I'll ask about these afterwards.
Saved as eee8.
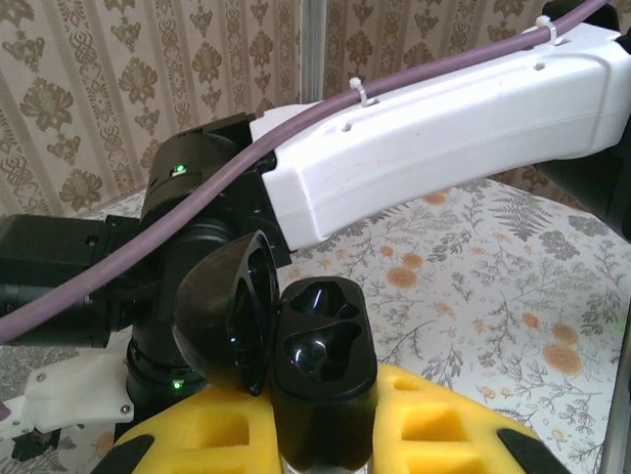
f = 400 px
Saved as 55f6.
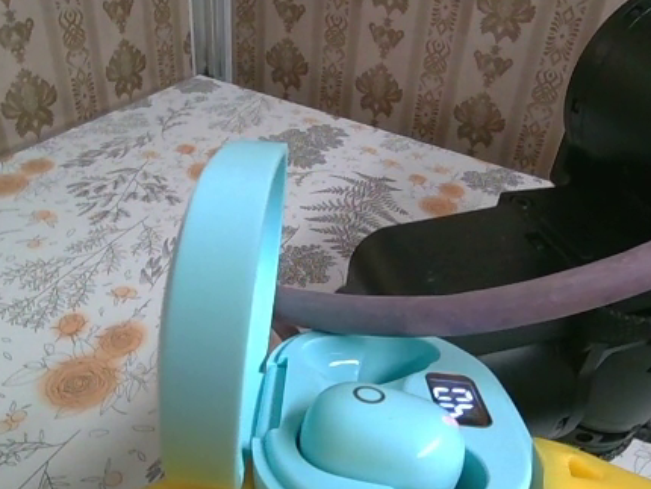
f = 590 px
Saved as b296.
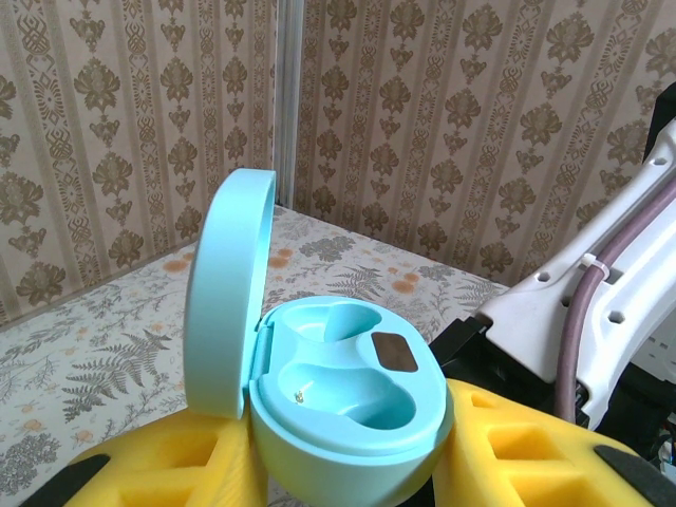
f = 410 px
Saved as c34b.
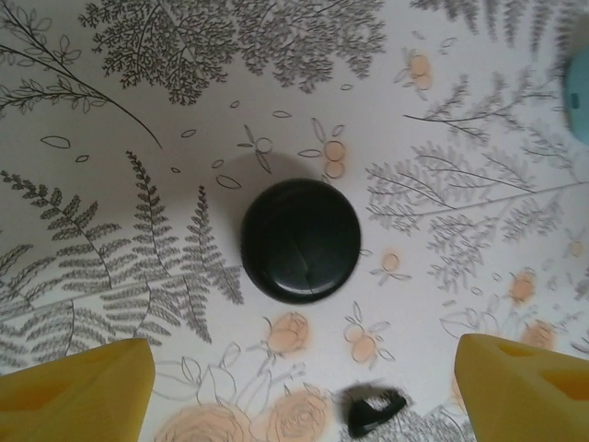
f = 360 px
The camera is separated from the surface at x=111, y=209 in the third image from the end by 55 cm.
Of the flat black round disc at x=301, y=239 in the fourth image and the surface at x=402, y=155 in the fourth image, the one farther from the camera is the surface at x=402, y=155 in the fourth image.
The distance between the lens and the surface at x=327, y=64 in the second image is 81 cm.
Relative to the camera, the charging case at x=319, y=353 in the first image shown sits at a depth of 8 cm.
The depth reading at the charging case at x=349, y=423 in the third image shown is 7 cm.
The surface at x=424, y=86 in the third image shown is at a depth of 79 cm.
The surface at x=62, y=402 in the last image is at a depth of 6 cm.
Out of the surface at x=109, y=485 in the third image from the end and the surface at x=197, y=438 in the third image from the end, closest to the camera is the surface at x=197, y=438 in the third image from the end.
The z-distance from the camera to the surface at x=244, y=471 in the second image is 8 cm.
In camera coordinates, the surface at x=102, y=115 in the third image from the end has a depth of 76 cm.
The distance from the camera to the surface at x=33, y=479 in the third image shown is 39 cm.
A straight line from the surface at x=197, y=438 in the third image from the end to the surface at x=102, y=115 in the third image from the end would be 75 cm long.
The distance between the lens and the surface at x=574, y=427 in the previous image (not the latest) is 7 cm.
